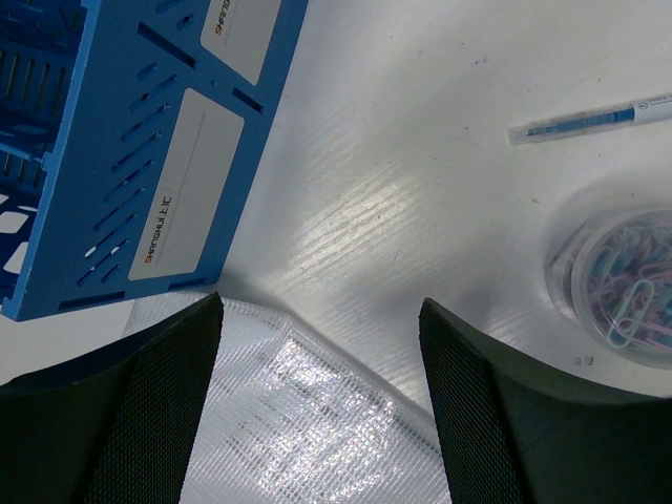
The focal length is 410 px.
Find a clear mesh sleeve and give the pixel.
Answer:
(305, 420)

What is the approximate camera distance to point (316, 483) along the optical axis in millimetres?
237

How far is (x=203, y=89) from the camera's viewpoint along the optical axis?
0.579 feet

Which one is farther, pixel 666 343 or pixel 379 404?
pixel 379 404

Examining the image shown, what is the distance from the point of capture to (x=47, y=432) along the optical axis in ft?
0.201

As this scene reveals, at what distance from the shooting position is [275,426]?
0.799ft

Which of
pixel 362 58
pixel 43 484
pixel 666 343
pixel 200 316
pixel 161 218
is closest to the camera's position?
pixel 43 484

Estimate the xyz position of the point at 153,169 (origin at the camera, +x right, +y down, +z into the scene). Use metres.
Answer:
(-0.074, -0.035, 0.167)

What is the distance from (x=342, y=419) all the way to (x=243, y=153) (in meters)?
0.159

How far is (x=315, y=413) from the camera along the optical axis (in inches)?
9.32

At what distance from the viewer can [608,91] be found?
195mm

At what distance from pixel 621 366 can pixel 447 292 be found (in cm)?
8.9

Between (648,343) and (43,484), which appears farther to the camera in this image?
(648,343)

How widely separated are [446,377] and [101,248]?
134mm

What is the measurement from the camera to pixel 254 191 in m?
0.247

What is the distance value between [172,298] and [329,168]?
0.389ft

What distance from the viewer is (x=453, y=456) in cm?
10.4

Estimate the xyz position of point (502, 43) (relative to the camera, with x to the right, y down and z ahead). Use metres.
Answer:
(0.085, -0.107, 0.207)
